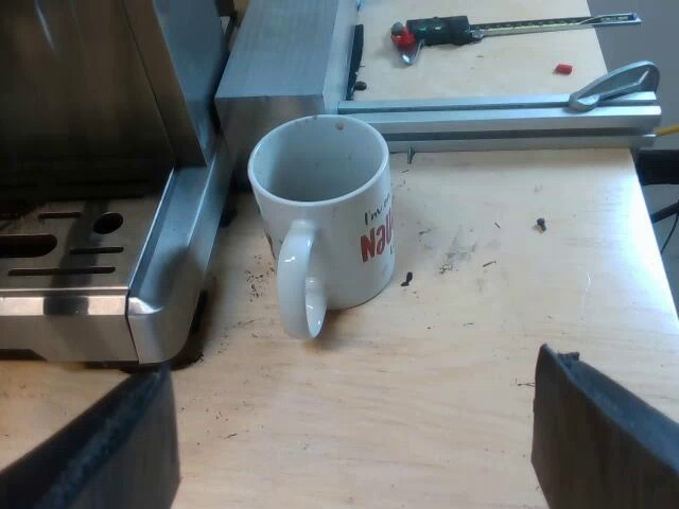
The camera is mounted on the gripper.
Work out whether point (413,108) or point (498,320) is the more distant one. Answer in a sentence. Of point (413,108) and point (498,320), the camera is farther from point (413,108).
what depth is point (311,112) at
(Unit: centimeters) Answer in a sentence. From the look of it, point (311,112) is 45.4 centimeters from the camera.
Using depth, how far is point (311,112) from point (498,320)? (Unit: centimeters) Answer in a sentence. Between point (311,112) and point (498,320), the distance is 19.2 centimeters.
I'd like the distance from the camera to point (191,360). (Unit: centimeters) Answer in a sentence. Along the camera's viewing axis, point (191,360) is 40.3 centimeters out.
